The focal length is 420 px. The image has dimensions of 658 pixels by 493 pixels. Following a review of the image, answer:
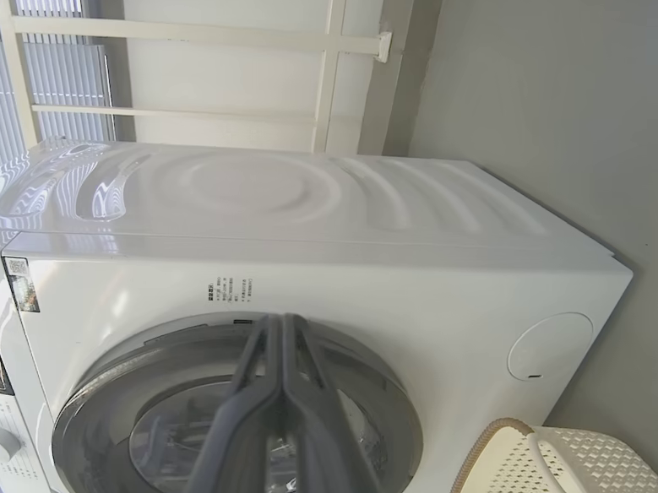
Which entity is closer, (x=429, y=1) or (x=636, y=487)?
(x=636, y=487)

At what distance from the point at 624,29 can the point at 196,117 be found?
876 mm

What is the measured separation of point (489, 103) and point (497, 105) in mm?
28

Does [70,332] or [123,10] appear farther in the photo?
[123,10]

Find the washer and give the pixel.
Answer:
[269,202]

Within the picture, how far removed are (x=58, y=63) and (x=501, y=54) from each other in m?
0.99

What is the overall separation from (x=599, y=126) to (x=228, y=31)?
77.5 centimetres

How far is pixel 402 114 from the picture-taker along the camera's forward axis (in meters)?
1.00

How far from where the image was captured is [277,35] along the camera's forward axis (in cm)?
98.6

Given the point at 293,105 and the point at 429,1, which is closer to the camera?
the point at 429,1

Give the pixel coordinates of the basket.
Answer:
[624,479]

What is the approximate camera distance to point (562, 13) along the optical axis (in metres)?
0.63

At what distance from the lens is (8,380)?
1.262 ft

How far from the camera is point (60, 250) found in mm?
345

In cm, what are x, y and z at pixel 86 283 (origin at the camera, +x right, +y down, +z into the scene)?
(-22.0, 3.3, 34.8)

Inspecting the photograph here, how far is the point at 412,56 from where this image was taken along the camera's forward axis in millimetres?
945

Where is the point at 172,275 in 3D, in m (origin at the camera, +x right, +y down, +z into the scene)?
(-0.141, 0.026, 0.357)

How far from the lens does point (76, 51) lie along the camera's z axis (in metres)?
0.94

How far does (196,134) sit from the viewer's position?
42.46 inches
